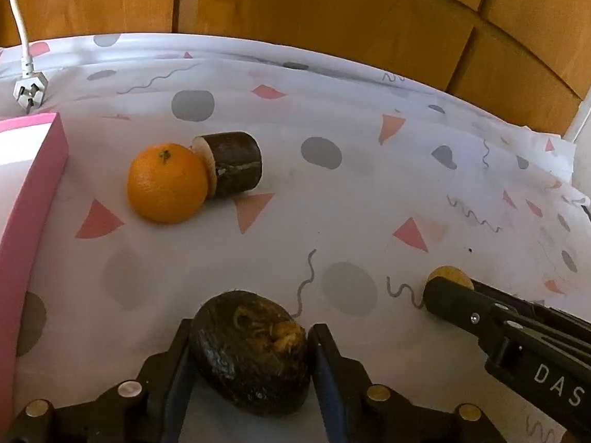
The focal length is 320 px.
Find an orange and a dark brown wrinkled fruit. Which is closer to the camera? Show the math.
Orange: at (167, 186), depth ≈ 13.6 cm
Dark brown wrinkled fruit: at (248, 346), depth ≈ 9.5 cm
Comparison: 9.5 < 13.6
Answer: dark brown wrinkled fruit
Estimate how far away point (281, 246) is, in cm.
15.8
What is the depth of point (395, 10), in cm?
28.3
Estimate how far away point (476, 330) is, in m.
0.11
